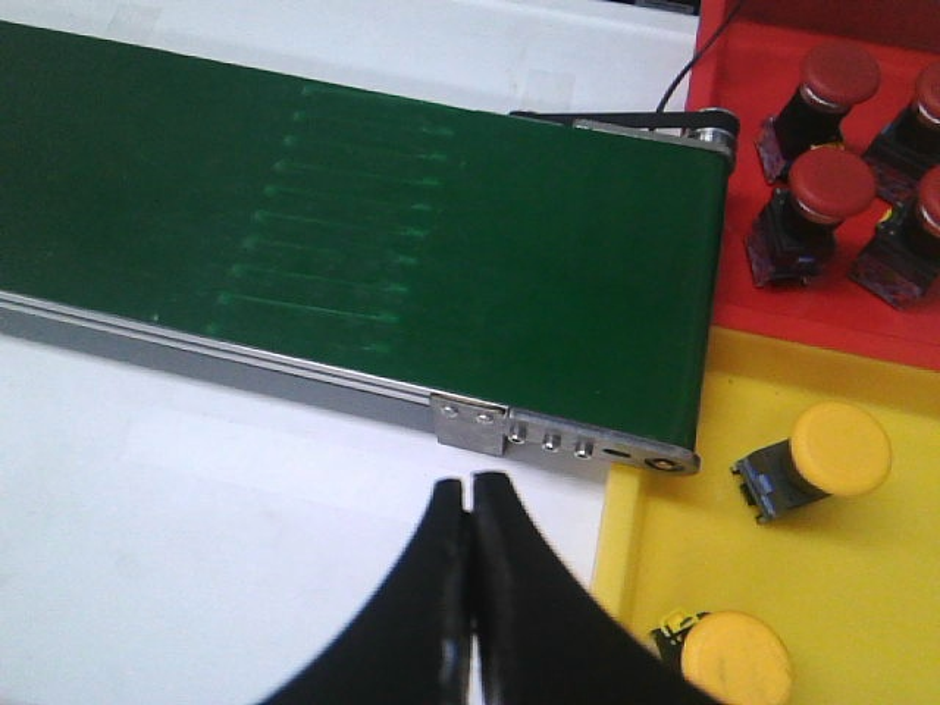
- If someone slid the red button @ (840, 72) farther out on the gripper's same side, would it move right or left as seen by the camera?
- Right.
- If you pan a magnifier upward starting at the photo's bottom edge, which of the yellow button @ (840, 448) or the red button @ (840, 72) does it pass over first?
- The yellow button.
